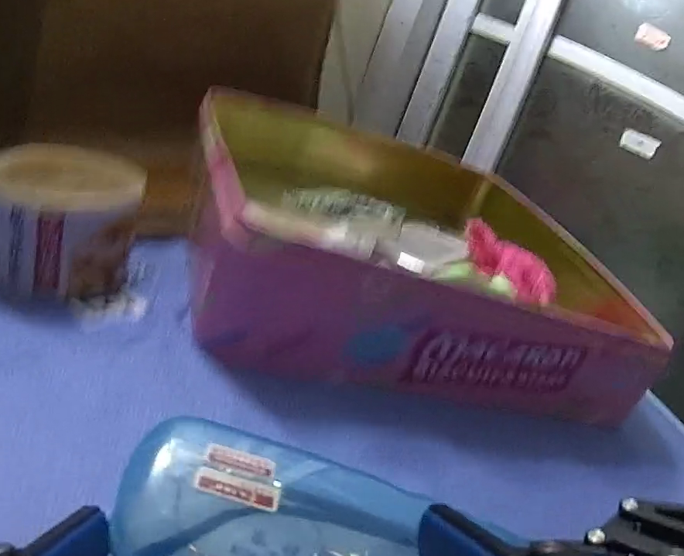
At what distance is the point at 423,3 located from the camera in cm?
66.0

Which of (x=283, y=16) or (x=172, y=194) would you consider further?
(x=283, y=16)

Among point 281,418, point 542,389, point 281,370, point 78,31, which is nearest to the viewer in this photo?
point 281,418

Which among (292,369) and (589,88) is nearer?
(292,369)

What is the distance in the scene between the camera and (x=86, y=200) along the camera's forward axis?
0.246 m

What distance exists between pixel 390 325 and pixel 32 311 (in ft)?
0.547

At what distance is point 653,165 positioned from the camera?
1.706ft

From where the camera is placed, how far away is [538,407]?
0.321 meters

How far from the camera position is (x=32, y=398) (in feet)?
0.632

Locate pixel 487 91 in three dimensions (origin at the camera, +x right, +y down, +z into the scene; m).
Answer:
(0.179, -0.231, 0.666)

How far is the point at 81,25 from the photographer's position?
39.1 centimetres

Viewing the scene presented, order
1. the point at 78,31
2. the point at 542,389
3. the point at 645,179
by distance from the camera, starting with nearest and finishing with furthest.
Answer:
the point at 542,389 → the point at 78,31 → the point at 645,179

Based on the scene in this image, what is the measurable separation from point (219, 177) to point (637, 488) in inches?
11.78

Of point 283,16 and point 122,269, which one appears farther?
point 283,16

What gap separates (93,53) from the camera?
409mm

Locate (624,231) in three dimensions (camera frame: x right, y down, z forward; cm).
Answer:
(29.3, -5.7, 54.8)

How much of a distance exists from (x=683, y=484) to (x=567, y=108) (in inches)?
15.79

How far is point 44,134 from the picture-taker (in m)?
0.407

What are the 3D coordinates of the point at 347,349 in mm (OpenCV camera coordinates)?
(3, 33, 264)

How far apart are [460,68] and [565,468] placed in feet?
1.765

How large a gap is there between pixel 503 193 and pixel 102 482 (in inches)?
19.03

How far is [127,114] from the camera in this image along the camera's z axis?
1.500 feet

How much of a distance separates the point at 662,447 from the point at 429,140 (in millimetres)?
483
